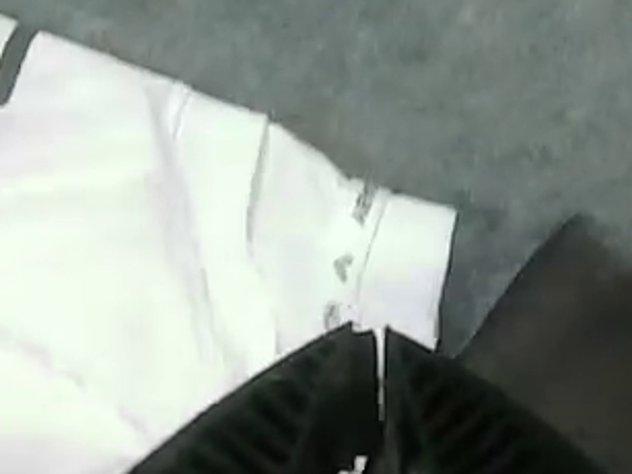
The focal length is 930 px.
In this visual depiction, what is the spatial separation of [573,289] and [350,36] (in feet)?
0.28

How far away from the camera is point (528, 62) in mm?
238

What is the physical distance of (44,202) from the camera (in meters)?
0.23

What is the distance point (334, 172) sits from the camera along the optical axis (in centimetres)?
23.5

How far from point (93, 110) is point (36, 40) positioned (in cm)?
2.0

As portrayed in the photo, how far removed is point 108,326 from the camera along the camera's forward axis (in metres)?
0.23

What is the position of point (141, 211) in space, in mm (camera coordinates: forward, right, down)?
(231, -41, -6)

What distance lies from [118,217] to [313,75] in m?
0.06

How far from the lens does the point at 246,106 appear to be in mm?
232

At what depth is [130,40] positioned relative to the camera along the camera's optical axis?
22.7 centimetres

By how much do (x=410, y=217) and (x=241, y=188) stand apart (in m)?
0.04

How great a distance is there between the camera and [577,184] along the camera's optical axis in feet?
0.80

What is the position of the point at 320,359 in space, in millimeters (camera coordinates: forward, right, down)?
(127, 1, 17)

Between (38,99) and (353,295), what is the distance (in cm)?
8.7

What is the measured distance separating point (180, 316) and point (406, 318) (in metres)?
0.06

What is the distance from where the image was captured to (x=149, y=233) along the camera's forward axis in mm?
232

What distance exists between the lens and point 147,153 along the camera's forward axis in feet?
0.76

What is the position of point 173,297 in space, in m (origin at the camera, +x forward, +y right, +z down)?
(0.234, -0.034, 0.015)
